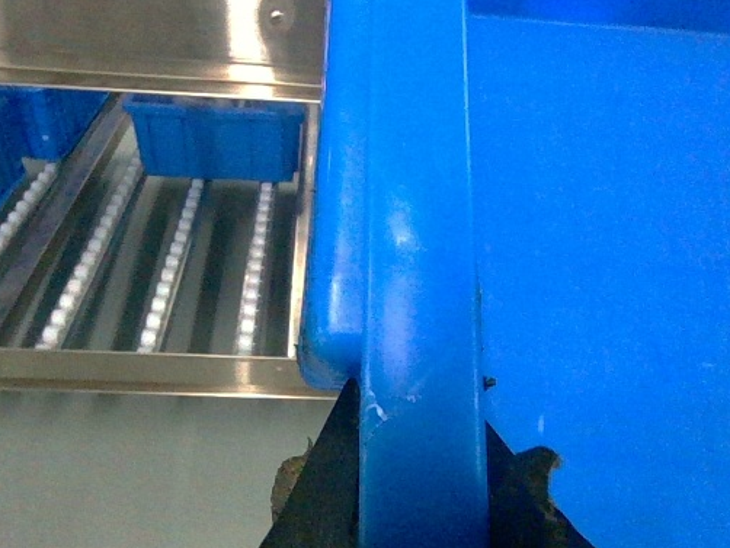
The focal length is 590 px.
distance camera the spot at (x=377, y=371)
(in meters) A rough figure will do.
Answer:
0.07 m.
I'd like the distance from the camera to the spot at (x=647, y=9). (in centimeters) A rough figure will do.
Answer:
29 cm.
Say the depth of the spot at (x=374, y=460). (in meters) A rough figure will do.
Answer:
0.07 m.
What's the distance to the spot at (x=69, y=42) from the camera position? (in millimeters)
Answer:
481 mm.
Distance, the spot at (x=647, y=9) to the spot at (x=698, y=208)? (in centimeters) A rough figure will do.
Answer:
10 cm.
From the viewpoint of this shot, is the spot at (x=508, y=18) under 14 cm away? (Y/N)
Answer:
N.
